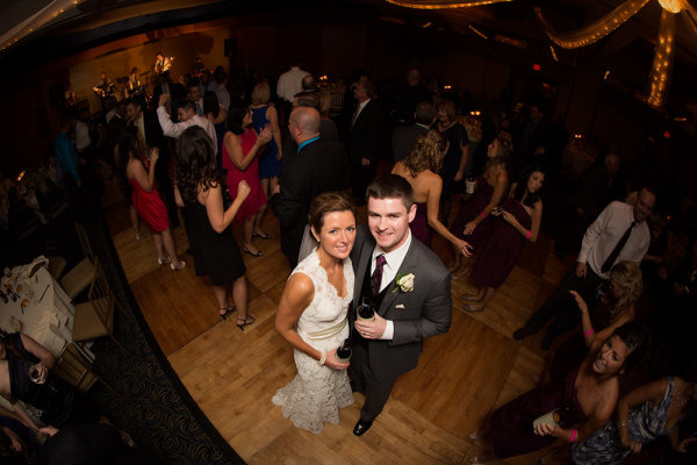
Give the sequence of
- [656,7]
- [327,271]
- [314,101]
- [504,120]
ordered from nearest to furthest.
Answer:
1. [327,271]
2. [656,7]
3. [314,101]
4. [504,120]

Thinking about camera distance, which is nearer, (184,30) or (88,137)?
(88,137)

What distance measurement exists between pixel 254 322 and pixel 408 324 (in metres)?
1.91

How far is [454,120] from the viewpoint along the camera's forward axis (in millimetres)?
4594

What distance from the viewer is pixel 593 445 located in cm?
220

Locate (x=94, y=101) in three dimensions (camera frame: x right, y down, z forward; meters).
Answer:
(-4.35, -2.24, 6.73)

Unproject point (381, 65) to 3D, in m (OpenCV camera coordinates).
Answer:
(0.96, -4.83, 11.40)

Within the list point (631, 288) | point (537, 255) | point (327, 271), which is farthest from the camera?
point (537, 255)

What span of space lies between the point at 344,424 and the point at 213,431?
3.10 ft

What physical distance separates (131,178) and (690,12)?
4.03 meters

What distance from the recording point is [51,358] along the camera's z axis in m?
2.65

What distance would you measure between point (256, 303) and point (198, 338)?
1.99 feet

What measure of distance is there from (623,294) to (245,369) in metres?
2.79

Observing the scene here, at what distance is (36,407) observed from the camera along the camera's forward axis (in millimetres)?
2438

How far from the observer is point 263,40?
10055 millimetres

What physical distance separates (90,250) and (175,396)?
1.45 m

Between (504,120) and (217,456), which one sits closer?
(217,456)

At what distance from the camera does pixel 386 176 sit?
211cm

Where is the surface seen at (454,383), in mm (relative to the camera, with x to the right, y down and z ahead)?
(879, 1244, 3250)

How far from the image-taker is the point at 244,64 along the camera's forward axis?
32.9 feet

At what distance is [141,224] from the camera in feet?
16.0

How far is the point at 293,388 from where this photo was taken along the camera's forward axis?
2.82 m

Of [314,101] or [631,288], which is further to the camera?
[314,101]
